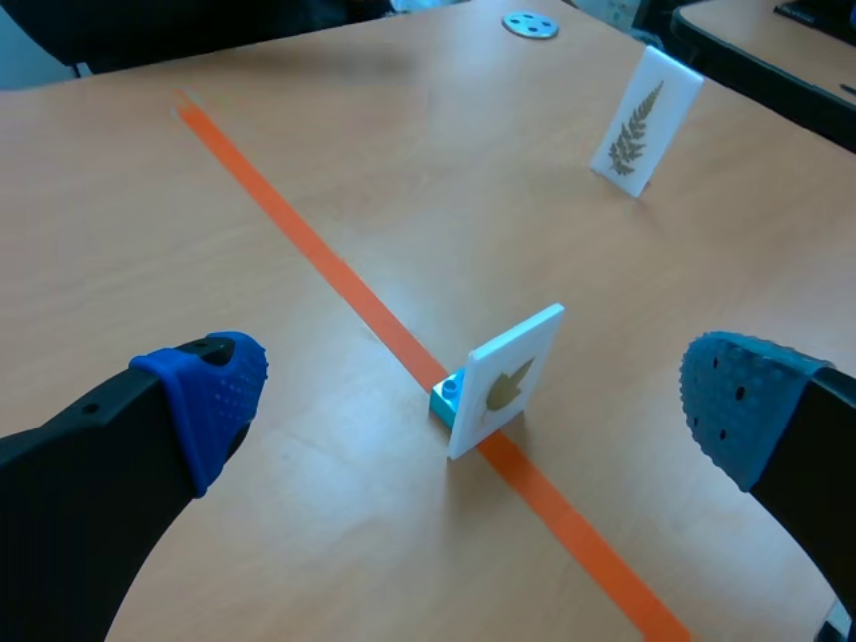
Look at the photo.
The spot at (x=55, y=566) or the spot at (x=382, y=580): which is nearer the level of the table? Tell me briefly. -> The spot at (x=382, y=580) is lower.
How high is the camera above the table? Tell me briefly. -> The camera is at 28.1 centimeters.
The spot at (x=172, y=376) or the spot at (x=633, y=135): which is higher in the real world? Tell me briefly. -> It's the spot at (x=172, y=376).
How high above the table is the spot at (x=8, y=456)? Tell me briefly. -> It's 22.1 centimeters up.
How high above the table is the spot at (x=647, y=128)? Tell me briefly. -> Its height is 5.7 centimeters.
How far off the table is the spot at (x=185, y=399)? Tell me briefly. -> It's 20.2 centimeters up.
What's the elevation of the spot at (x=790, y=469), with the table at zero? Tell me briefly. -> Its height is 20.9 centimeters.
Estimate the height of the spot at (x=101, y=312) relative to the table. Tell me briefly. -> It's 0.0 centimeters up.
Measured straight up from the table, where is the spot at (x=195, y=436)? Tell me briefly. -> It's 19.5 centimeters up.
